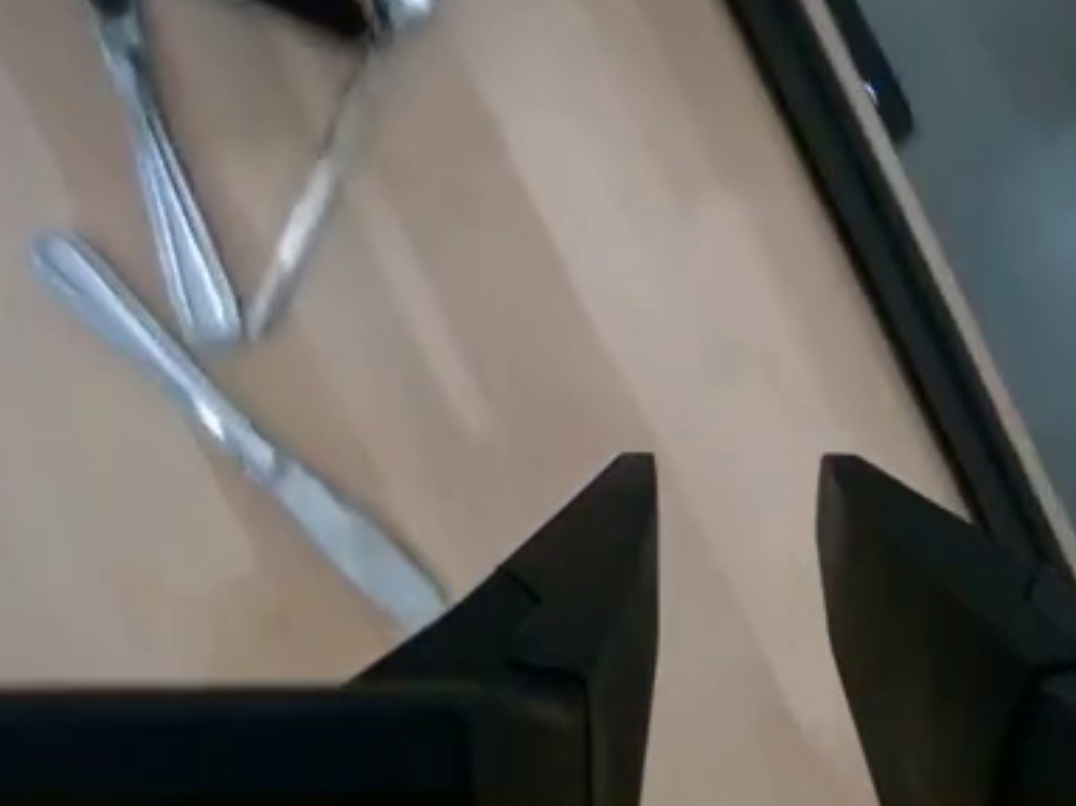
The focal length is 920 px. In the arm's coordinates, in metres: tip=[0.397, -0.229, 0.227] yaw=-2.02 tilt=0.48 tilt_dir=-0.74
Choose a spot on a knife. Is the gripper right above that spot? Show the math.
Knife: at (237, 453)
Where the gripper would land: (582, 462)
Offset right in the image ~ -0.120 m
Offset up in the image ~ 0.003 m
Image right, in the arm's axes = (cos(yaw), sin(yaw)) = (cos(-2.02), sin(-2.02)) = (-0.434, -0.901)
Image up, in the arm's axes = (-sin(yaw), cos(yaw)) = (0.901, -0.434)
Move = offset right * image right + offset up * image up = -0.120 * (-0.434, -0.901) + 0.003 * (0.901, -0.434) = (0.055, 0.107) m
Goal = tip + move = (0.397, -0.229) + (0.055, 0.107) = (0.452, -0.122) m
Length of the move = sqrt(0.055**2 + 0.107**2) = 0.120 m
Lined up (within 0.02 m)? 0.120 >= 0.02, so no
